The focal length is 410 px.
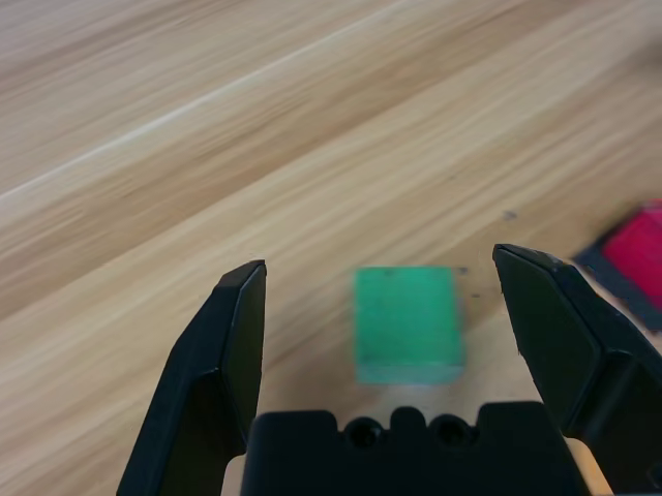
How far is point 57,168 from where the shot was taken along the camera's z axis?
0.263m

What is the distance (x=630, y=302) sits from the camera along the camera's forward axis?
0.188m

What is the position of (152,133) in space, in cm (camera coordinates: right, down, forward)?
(-11.9, -7.7, 27.0)

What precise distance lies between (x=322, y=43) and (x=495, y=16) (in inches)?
5.03

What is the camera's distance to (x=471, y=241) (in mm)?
211

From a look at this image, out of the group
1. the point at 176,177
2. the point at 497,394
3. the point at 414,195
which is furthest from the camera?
the point at 176,177

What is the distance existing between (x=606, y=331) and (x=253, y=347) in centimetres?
7.8

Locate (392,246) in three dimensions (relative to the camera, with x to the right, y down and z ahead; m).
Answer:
(0.032, -0.002, 0.214)

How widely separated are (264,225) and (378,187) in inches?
2.67

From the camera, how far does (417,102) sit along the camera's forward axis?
0.261 metres

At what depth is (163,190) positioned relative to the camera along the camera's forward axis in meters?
0.246

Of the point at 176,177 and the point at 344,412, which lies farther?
the point at 176,177

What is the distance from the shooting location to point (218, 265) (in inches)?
8.60

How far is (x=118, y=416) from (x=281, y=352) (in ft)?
0.261

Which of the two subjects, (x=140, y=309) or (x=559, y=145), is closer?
(x=140, y=309)

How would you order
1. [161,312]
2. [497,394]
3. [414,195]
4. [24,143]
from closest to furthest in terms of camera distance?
[497,394] < [161,312] < [414,195] < [24,143]

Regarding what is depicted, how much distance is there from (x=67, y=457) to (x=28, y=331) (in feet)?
0.234

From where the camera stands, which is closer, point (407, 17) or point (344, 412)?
point (344, 412)

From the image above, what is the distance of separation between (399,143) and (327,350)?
13.2cm

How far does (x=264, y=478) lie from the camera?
54mm

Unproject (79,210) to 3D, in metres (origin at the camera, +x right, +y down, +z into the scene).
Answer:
(-0.153, -0.024, 0.245)

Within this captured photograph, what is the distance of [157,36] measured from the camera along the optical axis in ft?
1.053

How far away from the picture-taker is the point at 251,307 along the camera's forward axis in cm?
10.5
